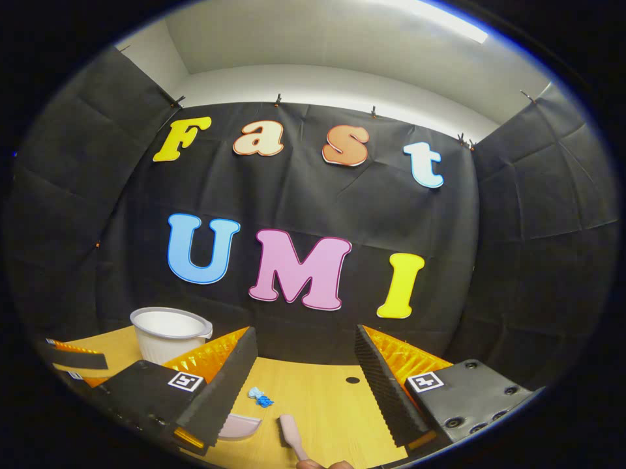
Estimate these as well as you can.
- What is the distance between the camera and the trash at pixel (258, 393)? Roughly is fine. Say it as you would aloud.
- Seventeen inches
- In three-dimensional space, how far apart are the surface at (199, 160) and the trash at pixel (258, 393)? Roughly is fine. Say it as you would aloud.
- Forty-one inches
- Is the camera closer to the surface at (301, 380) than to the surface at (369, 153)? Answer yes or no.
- Yes
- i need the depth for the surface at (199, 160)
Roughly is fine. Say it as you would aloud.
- Thirty inches
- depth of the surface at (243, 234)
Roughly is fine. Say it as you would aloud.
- Twenty-nine inches
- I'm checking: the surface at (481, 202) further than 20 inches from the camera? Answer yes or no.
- Yes
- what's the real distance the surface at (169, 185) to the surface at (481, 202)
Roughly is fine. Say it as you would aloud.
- Fifty-six inches
